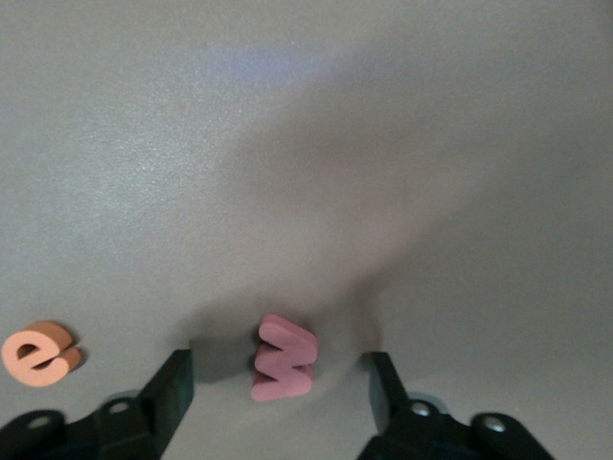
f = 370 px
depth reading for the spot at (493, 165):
13.5 cm
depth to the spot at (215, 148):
13.6 cm
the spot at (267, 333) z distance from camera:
14.7 cm
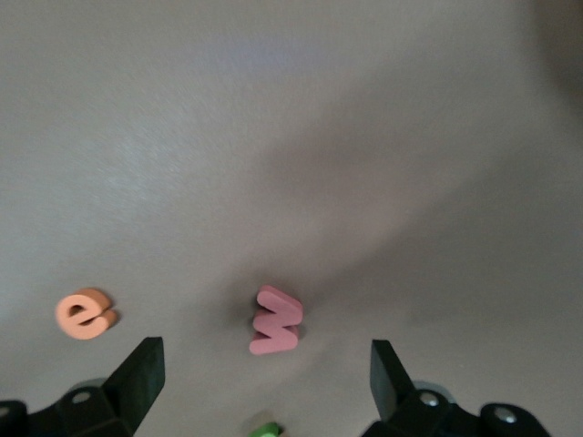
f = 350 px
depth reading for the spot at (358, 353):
18.8 cm
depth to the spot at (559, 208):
16.8 cm
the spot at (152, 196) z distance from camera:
17.5 cm
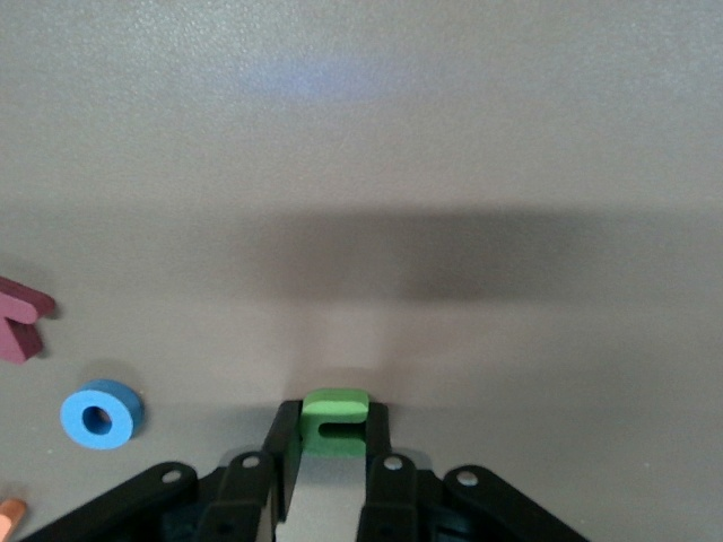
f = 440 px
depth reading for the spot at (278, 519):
12.6 cm
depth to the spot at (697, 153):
13.1 cm
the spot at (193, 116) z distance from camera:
13.0 cm
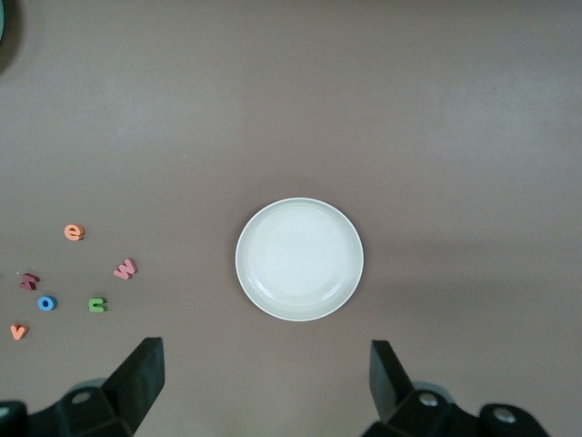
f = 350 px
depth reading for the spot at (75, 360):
60.2 cm
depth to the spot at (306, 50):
51.9 cm
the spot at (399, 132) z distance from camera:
53.8 cm
